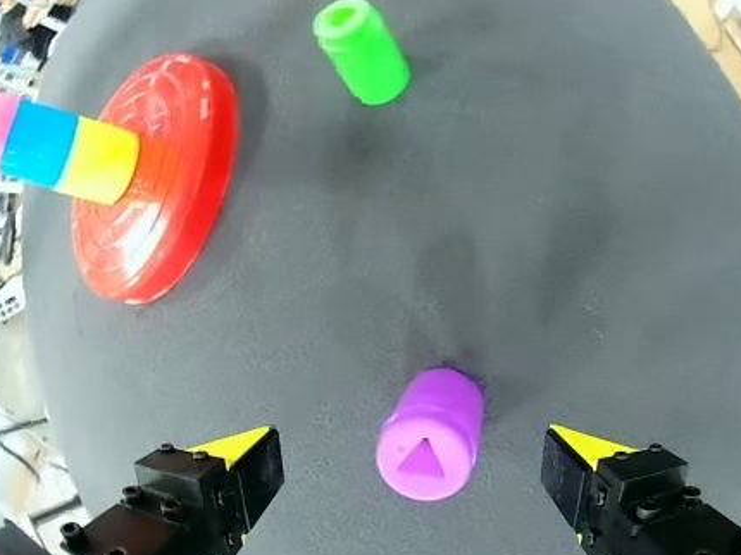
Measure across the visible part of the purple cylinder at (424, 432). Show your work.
Real size: about 3.0 cm
Edge pixels: (384, 422), (479, 446)
Size in the image = sqrt((479 - 384)^2 + (446 - 422)^2) = 98 px
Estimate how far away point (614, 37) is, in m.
0.13
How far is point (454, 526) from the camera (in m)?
0.16
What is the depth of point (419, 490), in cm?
10.3
